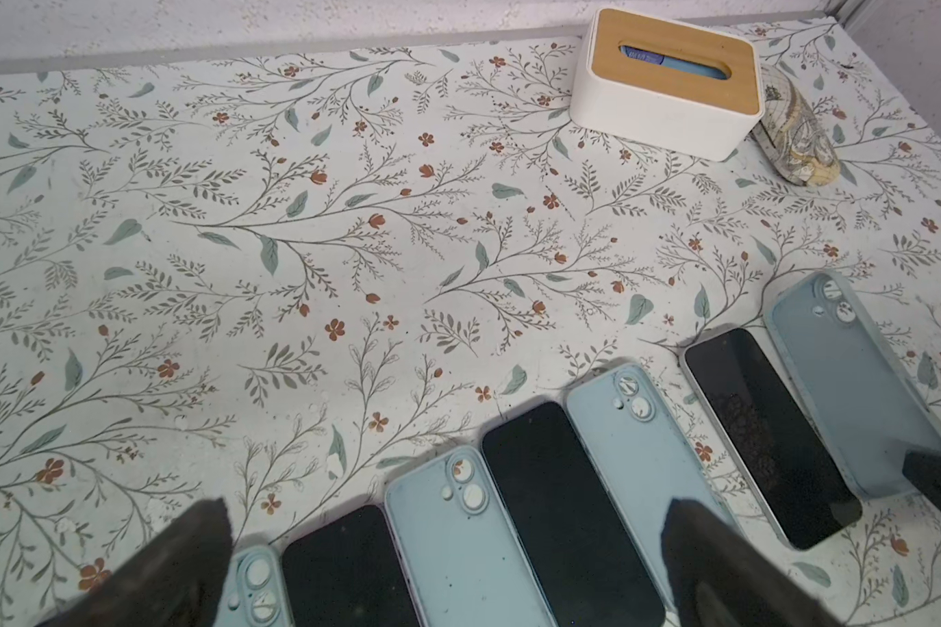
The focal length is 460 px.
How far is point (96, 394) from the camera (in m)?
0.343
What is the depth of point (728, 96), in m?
0.460
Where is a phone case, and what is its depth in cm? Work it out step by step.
Pixel: (871, 415)
Edges: (811, 416), (896, 359)
Size in pixels = sqrt((896 - 811)^2 + (416 - 359)^2) = 102 px
True size: about 7.2 cm
Distance = focal length * true size / size in pixels = 460 * 7.2 / 102 = 32.5 cm
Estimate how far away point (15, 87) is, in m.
0.479
